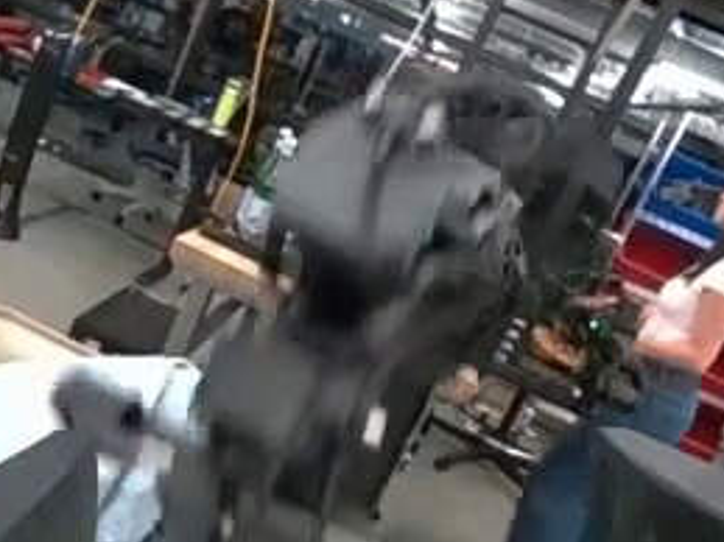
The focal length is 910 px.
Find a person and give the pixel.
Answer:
[675,364]

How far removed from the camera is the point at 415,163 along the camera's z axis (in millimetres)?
342

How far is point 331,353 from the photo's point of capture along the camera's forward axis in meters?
0.320

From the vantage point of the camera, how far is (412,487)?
3.561 metres

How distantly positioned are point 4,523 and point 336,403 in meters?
0.240

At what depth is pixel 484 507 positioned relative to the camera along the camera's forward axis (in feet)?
12.173

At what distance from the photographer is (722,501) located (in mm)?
86

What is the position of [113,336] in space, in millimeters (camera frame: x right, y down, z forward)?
(-664, 175, 2352)

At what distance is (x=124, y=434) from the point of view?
0.358 m

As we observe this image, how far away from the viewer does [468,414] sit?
4264 mm

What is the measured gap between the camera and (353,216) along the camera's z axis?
0.319m

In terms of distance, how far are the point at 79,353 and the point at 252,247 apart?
1.550 m

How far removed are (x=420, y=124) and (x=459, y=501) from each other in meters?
3.462

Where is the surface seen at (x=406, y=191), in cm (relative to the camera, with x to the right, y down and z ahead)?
(1.5, -2.8, 33.2)
